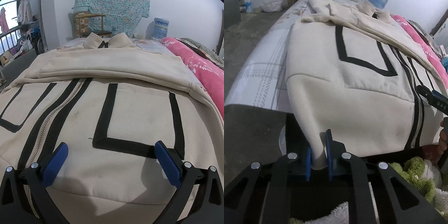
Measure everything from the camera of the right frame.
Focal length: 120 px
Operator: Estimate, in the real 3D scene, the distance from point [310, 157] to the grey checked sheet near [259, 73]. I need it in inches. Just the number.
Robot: 4.5
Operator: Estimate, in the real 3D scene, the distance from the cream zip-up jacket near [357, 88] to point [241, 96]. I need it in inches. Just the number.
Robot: 5.5
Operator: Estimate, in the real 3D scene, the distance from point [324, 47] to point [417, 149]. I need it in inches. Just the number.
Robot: 10.4
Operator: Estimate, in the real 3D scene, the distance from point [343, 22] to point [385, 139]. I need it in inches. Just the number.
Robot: 9.8
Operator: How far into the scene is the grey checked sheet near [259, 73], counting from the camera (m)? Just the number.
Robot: 0.118
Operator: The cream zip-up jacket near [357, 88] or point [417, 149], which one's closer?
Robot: cream zip-up jacket near [357, 88]
